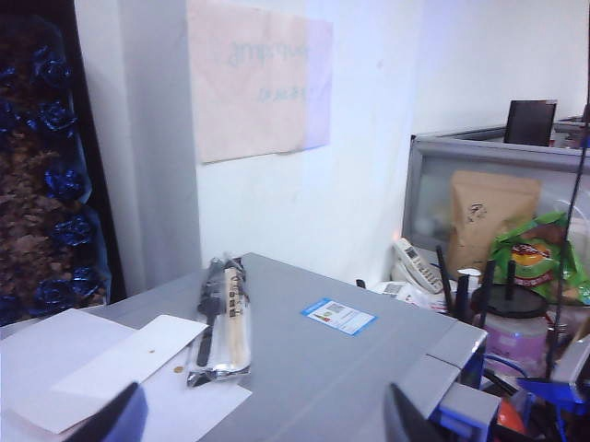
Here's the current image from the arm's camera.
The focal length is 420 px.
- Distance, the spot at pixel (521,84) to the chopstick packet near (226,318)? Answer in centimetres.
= 195.3
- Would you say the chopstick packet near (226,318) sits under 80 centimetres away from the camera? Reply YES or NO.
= YES
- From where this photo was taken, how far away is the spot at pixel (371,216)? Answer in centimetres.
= 95.9
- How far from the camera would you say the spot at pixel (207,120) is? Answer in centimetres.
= 58.7
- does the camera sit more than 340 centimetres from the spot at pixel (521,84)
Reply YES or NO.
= NO
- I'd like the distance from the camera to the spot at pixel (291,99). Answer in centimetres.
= 69.5
